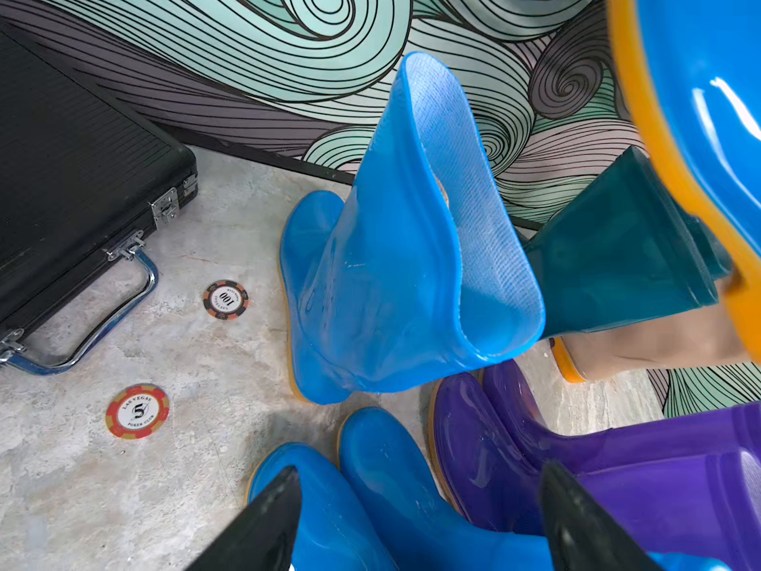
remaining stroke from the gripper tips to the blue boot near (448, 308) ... 2.1in
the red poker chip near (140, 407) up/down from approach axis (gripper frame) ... Down: 4.4in
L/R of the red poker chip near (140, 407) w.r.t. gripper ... Left
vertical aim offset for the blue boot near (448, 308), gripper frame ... Up: 0.9in
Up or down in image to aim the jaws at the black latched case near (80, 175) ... Up
